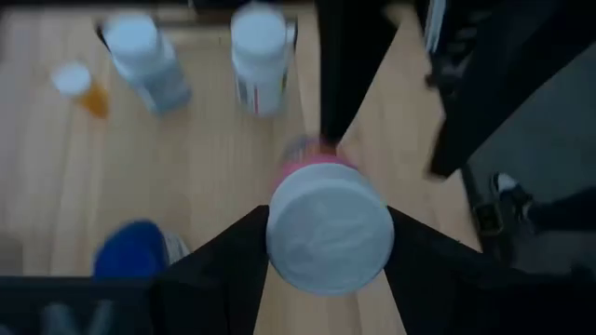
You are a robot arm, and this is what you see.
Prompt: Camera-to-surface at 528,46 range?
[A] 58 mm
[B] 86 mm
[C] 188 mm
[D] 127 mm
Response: B

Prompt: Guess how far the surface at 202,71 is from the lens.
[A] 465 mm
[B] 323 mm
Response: B

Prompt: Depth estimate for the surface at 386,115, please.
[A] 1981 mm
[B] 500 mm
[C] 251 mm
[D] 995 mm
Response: B

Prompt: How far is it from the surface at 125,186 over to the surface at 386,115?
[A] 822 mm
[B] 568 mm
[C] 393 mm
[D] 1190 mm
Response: C

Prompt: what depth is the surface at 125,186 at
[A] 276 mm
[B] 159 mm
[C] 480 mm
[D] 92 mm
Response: A

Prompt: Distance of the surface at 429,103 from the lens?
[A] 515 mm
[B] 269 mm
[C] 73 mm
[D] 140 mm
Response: A

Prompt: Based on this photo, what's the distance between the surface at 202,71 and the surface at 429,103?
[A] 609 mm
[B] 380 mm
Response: B

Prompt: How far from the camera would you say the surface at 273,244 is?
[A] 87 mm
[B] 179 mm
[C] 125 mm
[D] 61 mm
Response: A

